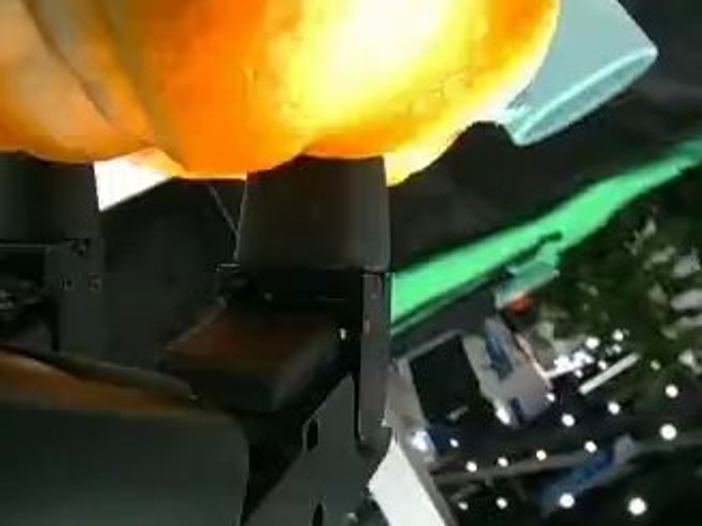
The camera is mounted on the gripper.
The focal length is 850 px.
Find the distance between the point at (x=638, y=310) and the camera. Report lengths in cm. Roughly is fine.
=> Estimated at 409 cm.
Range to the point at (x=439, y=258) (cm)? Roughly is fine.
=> 83 cm, roughly.
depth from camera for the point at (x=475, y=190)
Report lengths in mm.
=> Roughly 842 mm from the viewpoint.
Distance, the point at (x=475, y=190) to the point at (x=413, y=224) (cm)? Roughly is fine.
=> I get 8 cm.
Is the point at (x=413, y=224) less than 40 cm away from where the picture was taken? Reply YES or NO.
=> NO.
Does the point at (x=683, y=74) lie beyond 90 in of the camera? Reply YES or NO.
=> NO.
